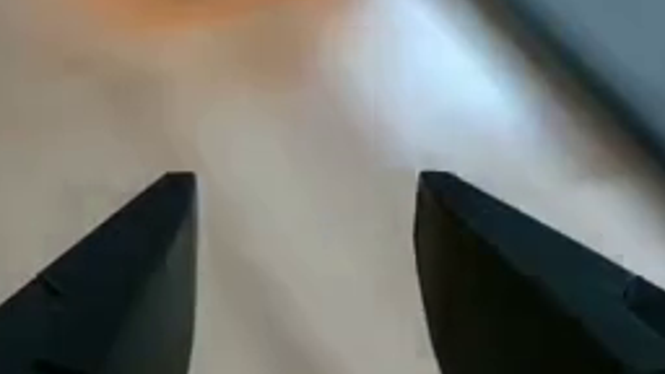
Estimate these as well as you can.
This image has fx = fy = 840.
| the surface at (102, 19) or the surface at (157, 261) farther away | surface at (102, 19) |
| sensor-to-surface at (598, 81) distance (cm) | 49.1 |
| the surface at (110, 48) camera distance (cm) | 41.2 |
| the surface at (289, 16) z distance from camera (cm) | 46.6 |
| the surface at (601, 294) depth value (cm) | 7.7 |
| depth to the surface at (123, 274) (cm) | 7.6 |
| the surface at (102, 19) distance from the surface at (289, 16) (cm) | 10.4 |
